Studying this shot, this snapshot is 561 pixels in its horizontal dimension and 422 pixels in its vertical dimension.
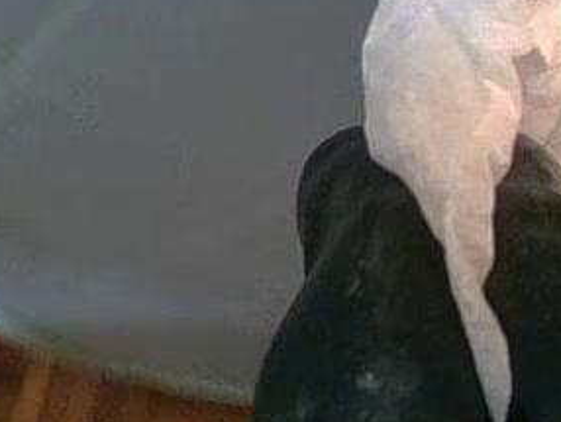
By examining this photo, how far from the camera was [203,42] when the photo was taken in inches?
7.97

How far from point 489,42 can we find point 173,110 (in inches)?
6.84

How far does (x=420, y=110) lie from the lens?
6.7 cm

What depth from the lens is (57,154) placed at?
28.6 cm

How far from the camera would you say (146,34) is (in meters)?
0.204

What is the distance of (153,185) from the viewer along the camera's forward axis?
0.299 meters

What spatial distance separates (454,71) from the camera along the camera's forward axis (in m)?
0.069

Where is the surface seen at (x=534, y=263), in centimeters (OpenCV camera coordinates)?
(1.9, 0.4, 5.9)

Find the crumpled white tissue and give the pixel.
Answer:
(501, 34)

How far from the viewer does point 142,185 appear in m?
0.301

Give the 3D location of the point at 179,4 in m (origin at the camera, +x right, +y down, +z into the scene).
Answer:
(-0.024, -0.049, 0.189)

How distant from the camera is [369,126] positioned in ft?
0.233
